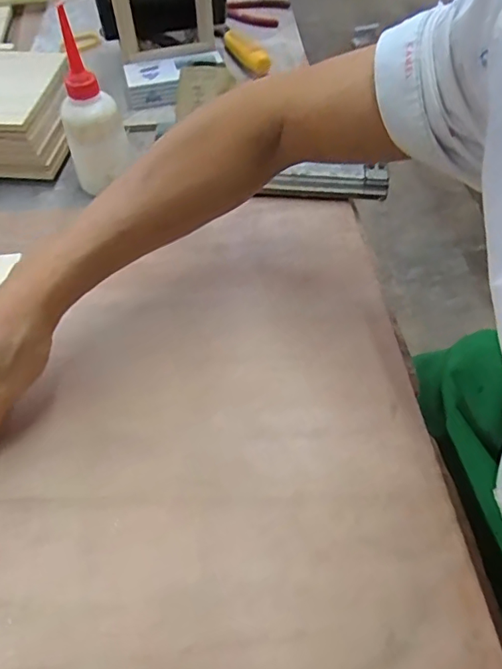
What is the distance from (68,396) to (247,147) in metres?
0.224

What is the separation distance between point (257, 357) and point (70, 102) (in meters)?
0.305

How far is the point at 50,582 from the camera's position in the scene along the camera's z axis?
30.4cm

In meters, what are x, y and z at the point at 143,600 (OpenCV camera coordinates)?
(-0.064, 0.157, 0.299)

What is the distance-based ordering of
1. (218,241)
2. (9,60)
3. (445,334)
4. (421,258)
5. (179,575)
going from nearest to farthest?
(179,575) → (218,241) → (9,60) → (445,334) → (421,258)

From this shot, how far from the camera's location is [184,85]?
1.791ft

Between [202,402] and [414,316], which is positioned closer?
[202,402]

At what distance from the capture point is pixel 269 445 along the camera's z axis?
0.359 m

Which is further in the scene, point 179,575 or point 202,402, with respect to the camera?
point 202,402

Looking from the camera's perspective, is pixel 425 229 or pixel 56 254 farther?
pixel 425 229

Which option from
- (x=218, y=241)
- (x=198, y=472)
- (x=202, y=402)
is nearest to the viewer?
(x=198, y=472)

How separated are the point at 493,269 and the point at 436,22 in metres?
0.139

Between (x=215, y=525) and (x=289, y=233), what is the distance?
29.3 cm

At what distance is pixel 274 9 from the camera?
0.826 m

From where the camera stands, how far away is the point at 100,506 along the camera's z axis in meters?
0.333

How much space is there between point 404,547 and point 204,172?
278 millimetres

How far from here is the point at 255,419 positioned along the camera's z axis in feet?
1.219

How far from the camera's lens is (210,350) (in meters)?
0.417

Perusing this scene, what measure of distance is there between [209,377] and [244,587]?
0.508 feet

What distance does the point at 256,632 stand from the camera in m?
0.289

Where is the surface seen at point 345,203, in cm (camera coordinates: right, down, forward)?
(9.8, -13.6, 52.4)

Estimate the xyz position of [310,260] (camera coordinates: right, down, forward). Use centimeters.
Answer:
(5.7, -7.1, 48.3)

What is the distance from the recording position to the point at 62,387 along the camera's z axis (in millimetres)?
384
